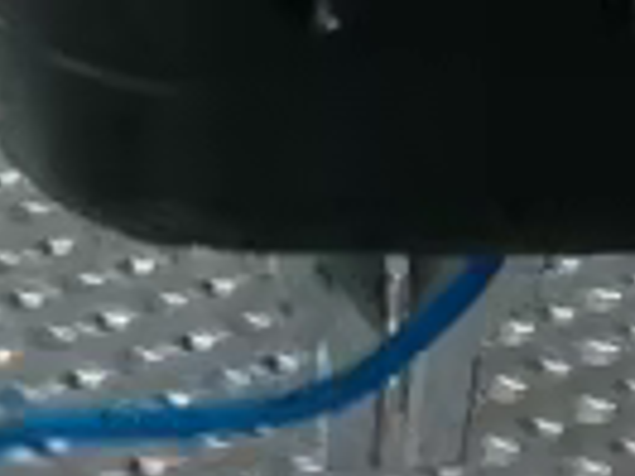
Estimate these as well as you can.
- Quick one: depth of the point at (31,358)? Round it. Use a full sentence.
- The camera is separated from the point at (31,358) by 31 centimeters.
- Find the real distance, not the image one, between the point at (40,286) and the point at (497,377). Round it. Use a full sentence.
- The vector from the point at (40,286) to the point at (497,377) has a length of 11 centimeters.
- I want to know how far the point at (40,286) is from the camera. Round it. Use a full sentence.
- Along the camera's viewing axis, the point at (40,286) is 33 centimeters out.
- Can you estimate how far the point at (31,358) is from the point at (266,449)? Round it. Use a full sentence.
- The estimated distance from the point at (31,358) to the point at (266,449) is 6 centimeters.
- camera to the point at (151,353) distance pls
Round it. Use a full sentence.
- The camera sees the point at (151,353) at a depth of 32 centimeters.
- What's the depth of the point at (266,449) in this frame? Round it. Use a full sentence.
- The point at (266,449) is at a depth of 31 centimeters.
